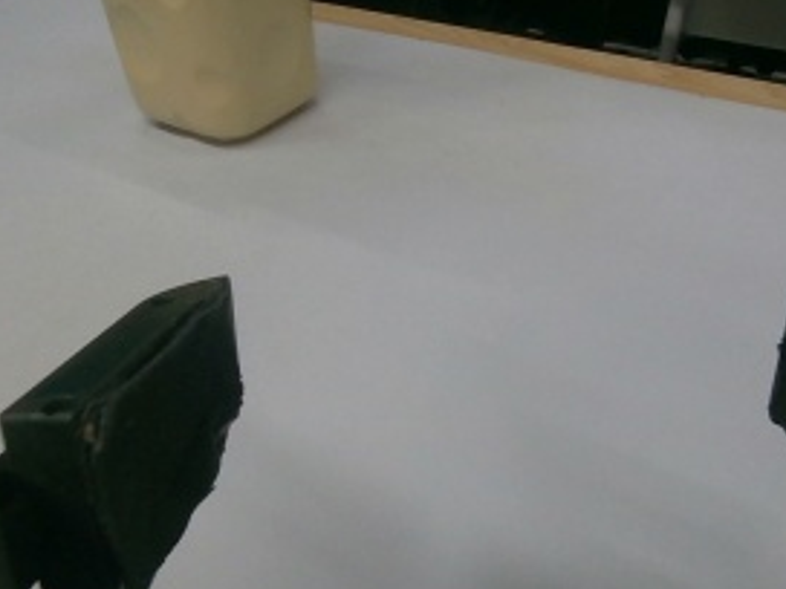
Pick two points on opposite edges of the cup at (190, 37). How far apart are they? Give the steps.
Real size ≈ 9.9 cm
Opposite edges: (114, 37), (313, 37)
Apparent size = 313 - 114 = 199 px
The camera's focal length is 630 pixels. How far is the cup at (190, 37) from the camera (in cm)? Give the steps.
Distance from the camera = focal length * real size / apparent size = 630 * 9.9 / 199 = 31.3 cm
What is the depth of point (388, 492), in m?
0.18
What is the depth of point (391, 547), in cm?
16.4
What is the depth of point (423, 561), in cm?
16.1
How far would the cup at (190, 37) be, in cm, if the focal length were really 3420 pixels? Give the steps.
Distance from the camera = focal length * real size / apparent size = 3420 * 9.9 / 199 = 170.1 cm
